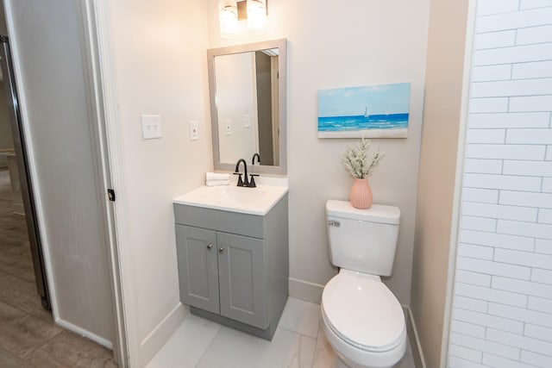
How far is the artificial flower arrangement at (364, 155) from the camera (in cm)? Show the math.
Edge pixels: (377, 147), (353, 178)
True size ≈ 23.2 cm
Size in pixels = √((377 - 353)² + (178 - 147)²) = 39 px
Focal length ≈ 260 px
Distance from the camera = focal length · true size / size in pixels = 260 · 23.2 / 39 = 154.7 cm
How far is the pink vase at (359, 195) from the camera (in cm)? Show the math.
Edge pixels: (361, 178), (361, 209)
True size ≈ 18.0 cm
Size in pixels = 209 - 178 = 31 px
Distance from the camera = focal length · true size / size in pixels = 260 · 18.0 / 31 = 151.0 cm
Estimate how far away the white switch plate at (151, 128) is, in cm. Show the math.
Edge pixels: (151, 114), (151, 139)
True size ≈ 13.0 cm
Size in pixels = 139 - 114 = 25 px
Distance from the camera = focal length · true size / size in pixels = 260 · 13.0 / 25 = 135.2 cm
